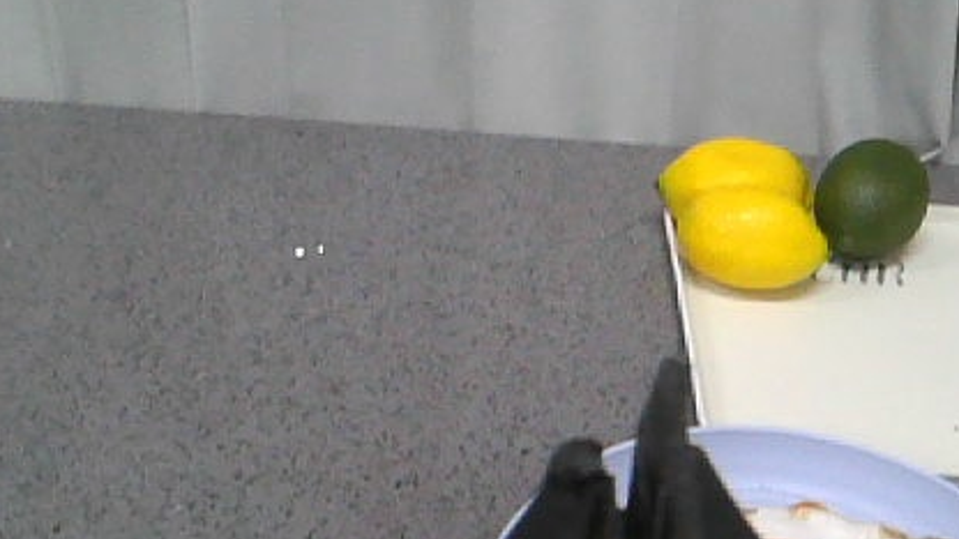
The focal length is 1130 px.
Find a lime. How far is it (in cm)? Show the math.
Pixel: (874, 180)
Endpoints: (871, 139), (871, 259)
Span in pixels = 259 - 139 = 120 px
True span ≈ 7.2 cm
Depth = focal length × true span / span in pixels = 1130 × 7.2 / 120 = 67.8 cm
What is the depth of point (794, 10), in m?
0.763
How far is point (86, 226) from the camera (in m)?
0.626
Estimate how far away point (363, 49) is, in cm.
74.8
